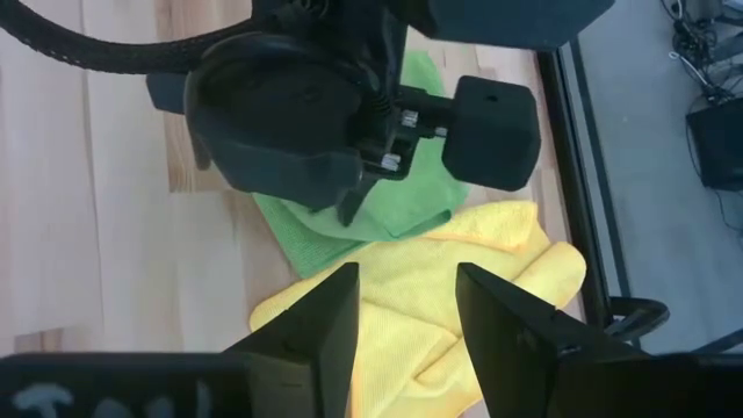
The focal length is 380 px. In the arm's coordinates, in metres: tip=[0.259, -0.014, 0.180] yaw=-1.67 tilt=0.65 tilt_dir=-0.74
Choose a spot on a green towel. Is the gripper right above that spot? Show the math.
Green towel: at (409, 204)
Going straight down, the gripper lands at: (280, 270)
Offset right in the picture: about 0.107 m
Offset up in the picture: about 0.058 m
Picture right, in the arm's axes = (cos(yaw), sin(yaw)) = (cos(-1.67), sin(-1.67)) = (-0.099, -0.995)
Picture up, in the arm's axes = (-sin(yaw), cos(yaw)) = (0.995, -0.099)
Move = offset right * picture right + offset up * picture up = 0.107 * (-0.099, -0.995) + 0.058 * (0.995, -0.099) = (0.047, -0.112) m
New position = tip + move = (0.259, -0.014) + (0.047, -0.112) = (0.306, -0.126) m
Length of the move = sqrt(0.047^2 + (-0.112)^2) = 0.121 m
Lined up (within 0.02 m)? 0.121 >= 0.02, so no
